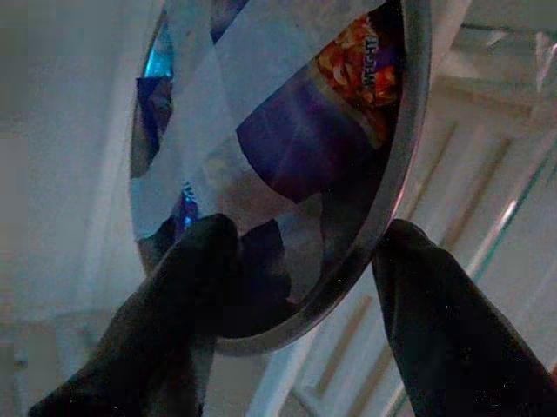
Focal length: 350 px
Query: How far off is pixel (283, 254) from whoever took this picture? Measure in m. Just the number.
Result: 0.106
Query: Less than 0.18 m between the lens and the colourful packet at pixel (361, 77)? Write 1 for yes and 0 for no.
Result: 1
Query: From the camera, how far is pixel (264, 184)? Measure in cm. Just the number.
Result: 11.3
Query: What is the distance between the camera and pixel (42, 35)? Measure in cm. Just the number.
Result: 20.6
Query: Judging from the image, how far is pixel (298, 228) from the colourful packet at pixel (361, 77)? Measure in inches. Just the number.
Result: 1.7
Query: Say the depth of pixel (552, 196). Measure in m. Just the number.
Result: 0.185
